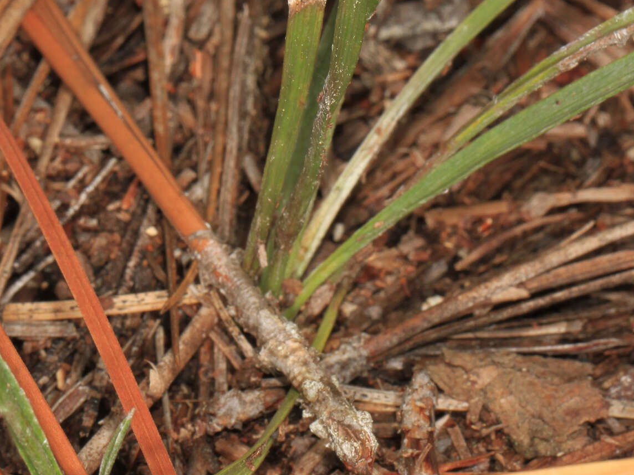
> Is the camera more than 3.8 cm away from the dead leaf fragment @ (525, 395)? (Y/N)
Y
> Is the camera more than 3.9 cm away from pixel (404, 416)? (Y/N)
Y
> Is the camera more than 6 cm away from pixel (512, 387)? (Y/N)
Y
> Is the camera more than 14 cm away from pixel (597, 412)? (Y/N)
N
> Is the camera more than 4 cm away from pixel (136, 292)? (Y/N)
Y
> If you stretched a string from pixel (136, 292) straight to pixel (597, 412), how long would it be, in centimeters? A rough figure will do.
Approx. 4 cm
